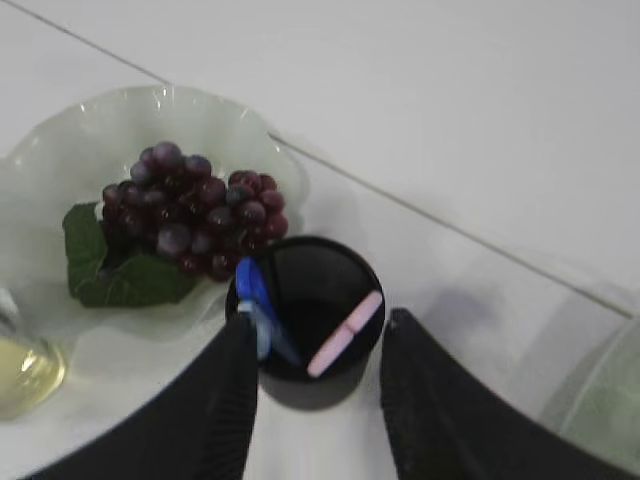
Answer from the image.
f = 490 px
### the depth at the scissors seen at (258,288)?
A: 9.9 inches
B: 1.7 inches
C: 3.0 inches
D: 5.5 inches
A

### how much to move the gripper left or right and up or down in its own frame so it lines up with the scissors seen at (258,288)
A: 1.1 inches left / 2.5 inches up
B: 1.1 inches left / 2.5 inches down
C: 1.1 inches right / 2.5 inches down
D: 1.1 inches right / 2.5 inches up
B

